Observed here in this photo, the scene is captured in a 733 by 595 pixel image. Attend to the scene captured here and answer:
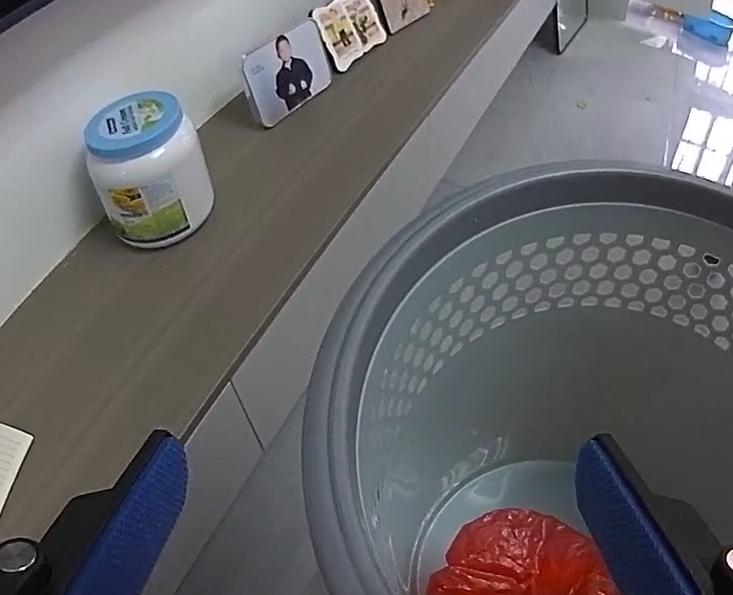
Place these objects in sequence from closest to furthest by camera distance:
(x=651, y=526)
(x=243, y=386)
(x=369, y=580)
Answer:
(x=651, y=526) < (x=369, y=580) < (x=243, y=386)

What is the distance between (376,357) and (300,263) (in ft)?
1.55

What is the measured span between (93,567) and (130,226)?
0.66 metres

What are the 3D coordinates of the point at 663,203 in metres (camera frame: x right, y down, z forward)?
(0.143, -0.045, 0.255)

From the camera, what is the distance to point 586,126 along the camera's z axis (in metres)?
1.50

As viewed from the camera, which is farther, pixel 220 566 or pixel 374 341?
pixel 220 566

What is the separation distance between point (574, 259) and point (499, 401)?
0.330ft

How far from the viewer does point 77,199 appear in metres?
0.69

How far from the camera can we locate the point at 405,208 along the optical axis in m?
0.91

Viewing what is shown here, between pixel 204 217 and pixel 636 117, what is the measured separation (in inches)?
53.70

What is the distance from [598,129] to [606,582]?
4.847 feet

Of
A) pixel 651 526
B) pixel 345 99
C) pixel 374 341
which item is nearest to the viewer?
pixel 651 526

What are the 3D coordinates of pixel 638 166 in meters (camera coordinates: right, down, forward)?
(0.128, -0.061, 0.251)

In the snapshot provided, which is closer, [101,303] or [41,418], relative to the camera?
[41,418]

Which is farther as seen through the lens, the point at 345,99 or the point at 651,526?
the point at 345,99

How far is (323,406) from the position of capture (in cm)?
18.3

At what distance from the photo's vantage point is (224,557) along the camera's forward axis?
2.664ft

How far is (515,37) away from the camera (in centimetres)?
126.7

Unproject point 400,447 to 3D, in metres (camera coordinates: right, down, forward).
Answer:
(0.016, 0.069, 0.266)

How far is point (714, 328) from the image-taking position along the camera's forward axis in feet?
0.93

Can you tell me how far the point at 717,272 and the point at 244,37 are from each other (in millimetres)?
826

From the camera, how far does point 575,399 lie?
0.35 metres

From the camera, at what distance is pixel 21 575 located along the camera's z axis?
6.3 centimetres
